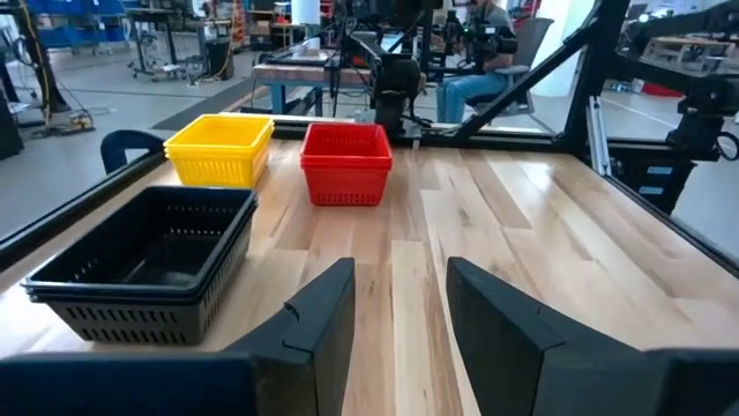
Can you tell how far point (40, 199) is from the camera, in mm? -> 1994 millimeters
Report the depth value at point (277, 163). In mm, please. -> 617 millimeters
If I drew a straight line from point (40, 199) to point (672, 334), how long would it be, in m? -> 2.651 meters
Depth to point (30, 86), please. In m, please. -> 3.284 meters
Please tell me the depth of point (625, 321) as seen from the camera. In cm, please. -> 31.9 centimeters
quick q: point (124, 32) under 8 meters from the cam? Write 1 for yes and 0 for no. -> 1
